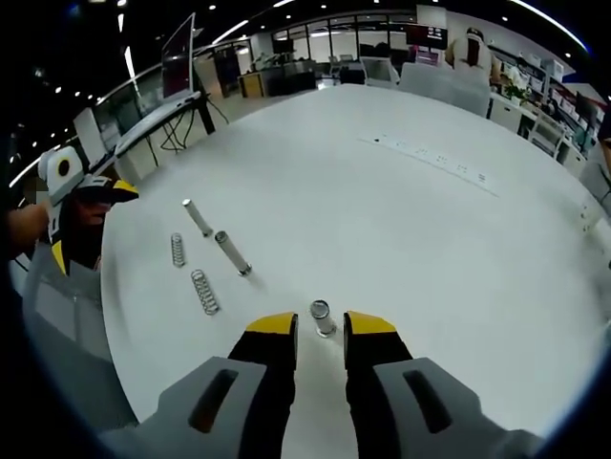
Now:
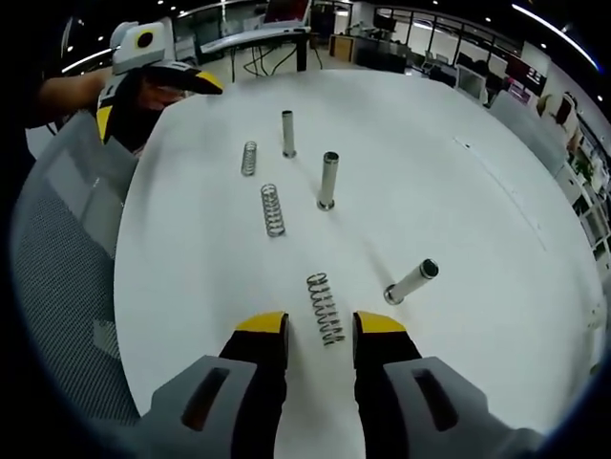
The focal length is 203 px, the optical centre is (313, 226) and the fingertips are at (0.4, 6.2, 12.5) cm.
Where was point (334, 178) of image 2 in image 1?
[235, 250]
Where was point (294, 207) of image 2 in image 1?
[222, 281]
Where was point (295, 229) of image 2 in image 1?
[227, 302]
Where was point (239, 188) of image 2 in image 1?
[176, 280]
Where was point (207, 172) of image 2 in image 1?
[152, 272]
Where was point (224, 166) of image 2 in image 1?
[162, 262]
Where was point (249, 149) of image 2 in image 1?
[175, 241]
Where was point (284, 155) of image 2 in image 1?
[204, 236]
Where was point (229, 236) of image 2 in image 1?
[182, 324]
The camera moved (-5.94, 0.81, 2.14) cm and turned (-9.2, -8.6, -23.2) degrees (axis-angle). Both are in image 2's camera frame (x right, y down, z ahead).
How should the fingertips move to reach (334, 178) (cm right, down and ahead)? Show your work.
Match in image 1: (235, 250)
Lens distortion: too large to triangulate
Estimated depth ≈ 16.0 cm
Right of the camera = (x − centre x) × depth / focal length = (334 − 313) × 16.0 / 203 = 1.7 cm
Down from the camera = (y − centre y) × depth / focal length = (178 − 226) × 16.0 / 203 = -3.8 cm
Offset = (right, down, depth) − fingertips = (1.7, -3.8, 16.0) − (0.4, 6.2, 12.5) = (1.3, -10.0, 3.5) cm
If I closed now, would that point be between the fingertips? no
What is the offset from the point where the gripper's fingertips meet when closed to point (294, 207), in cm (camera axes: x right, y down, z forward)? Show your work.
Match in image 1: (222, 281)
Lens distortion: too large to triangulate
Estimated depth ≈ 19.0 cm
Right of the camera = (x − centre x) × depth / focal length = (294 − 313) × 19.0 / 203 = -1.8 cm
Down from the camera = (y − centre y) × depth / focal length = (207 − 226) × 19.0 / 203 = -1.8 cm
Offset = (right, down, depth) − fingertips = (-1.8, -1.8, 19.0) − (0.4, 6.2, 12.5) = (-2.2, -8.0, 6.5) cm
If I closed now, would that point be between the fingertips? no
